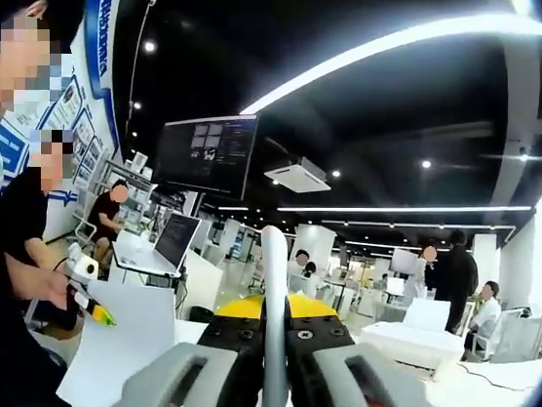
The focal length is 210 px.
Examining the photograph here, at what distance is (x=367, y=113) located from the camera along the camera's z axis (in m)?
2.226

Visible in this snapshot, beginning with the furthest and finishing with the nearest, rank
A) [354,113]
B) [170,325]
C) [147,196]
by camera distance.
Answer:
[147,196], [354,113], [170,325]

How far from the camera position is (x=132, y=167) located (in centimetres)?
411.0

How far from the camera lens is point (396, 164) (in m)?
2.893

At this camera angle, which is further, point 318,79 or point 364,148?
point 364,148

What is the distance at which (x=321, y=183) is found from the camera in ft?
11.589

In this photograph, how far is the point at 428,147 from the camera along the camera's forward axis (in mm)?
2253

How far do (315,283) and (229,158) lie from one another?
9.144 ft

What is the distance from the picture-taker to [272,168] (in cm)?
374.4

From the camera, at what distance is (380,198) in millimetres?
4028

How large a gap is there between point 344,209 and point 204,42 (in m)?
4.437

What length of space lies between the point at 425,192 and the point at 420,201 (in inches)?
16.17

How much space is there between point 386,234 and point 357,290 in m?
1.955

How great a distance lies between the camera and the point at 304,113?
259.5cm

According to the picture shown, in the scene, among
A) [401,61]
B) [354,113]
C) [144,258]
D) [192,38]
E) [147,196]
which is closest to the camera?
[144,258]

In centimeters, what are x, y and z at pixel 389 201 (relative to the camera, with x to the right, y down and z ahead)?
(260.8, -4.3, 401.2)

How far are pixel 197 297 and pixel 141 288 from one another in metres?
1.956

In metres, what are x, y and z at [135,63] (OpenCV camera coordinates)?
(-2.087, -2.124, 2.074)

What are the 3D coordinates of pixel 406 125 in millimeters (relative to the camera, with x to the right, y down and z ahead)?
(1762, -1018, 2111)

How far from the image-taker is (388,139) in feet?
8.105

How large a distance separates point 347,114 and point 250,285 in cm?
451.6

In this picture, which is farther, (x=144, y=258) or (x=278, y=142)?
(x=278, y=142)

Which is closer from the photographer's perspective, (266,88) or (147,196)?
(266,88)
